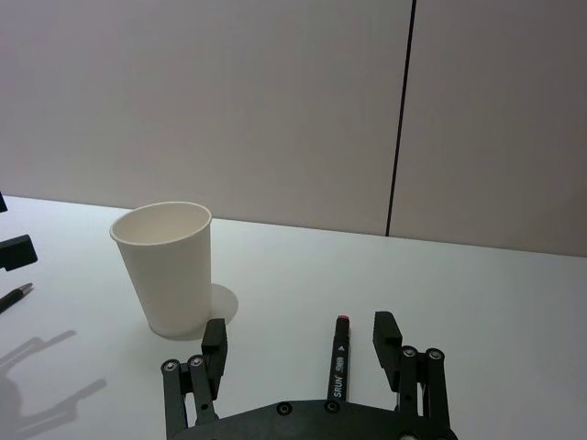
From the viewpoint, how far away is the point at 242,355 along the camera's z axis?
13.08 inches

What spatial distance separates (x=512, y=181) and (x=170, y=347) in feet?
1.418

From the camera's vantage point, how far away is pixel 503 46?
38.0cm

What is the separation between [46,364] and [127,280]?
0.413ft

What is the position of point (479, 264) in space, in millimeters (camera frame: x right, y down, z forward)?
(238, 56, 453)

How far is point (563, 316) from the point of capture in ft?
1.216

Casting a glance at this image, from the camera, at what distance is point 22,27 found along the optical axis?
1.688ft

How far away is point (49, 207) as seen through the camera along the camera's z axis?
623 mm

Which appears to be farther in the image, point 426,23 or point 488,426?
point 426,23

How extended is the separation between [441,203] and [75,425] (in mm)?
454

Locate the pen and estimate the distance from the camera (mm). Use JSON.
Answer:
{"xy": [339, 360], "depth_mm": 301}

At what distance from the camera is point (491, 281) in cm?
42.2

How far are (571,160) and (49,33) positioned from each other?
0.703 metres

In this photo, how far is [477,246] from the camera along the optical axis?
490 millimetres

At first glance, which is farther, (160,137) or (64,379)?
(160,137)

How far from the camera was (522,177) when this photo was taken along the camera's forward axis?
434 mm

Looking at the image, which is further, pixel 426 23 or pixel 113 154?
pixel 113 154

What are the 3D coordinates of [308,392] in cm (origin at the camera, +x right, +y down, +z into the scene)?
(1.5, 14.3, 29.8)
